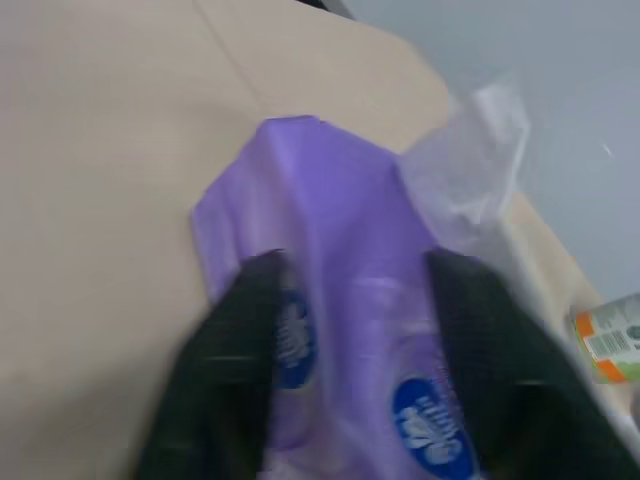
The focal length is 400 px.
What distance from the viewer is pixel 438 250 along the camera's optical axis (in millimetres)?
109

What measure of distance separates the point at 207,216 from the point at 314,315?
0.226 feet

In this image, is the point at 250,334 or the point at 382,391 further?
the point at 382,391

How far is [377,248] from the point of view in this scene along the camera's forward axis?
0.372 ft

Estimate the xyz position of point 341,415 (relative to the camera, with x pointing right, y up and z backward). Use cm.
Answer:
(0.5, -4.3, -9.6)

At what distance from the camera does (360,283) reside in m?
0.106

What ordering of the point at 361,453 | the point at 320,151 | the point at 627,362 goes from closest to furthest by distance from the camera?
the point at 361,453 → the point at 320,151 → the point at 627,362

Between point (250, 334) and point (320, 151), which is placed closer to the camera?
point (250, 334)

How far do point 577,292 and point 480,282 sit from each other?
0.509 metres

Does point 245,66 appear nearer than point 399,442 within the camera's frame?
No

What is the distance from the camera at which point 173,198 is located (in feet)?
0.515

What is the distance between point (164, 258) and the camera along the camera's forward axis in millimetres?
139

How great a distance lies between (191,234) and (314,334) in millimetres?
76

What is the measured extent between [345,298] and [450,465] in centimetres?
4.6

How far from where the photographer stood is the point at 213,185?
0.497 feet

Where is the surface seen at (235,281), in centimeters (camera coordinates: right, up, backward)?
(-1.8, -0.9, -8.5)

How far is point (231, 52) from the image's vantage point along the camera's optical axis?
0.838 ft

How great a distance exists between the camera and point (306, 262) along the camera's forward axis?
0.105 m

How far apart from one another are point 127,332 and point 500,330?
0.105m

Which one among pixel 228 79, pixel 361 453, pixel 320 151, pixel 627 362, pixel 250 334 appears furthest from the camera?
pixel 627 362

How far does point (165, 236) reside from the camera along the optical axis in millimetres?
145

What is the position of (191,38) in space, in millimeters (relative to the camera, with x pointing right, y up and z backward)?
(-77, 122, -234)
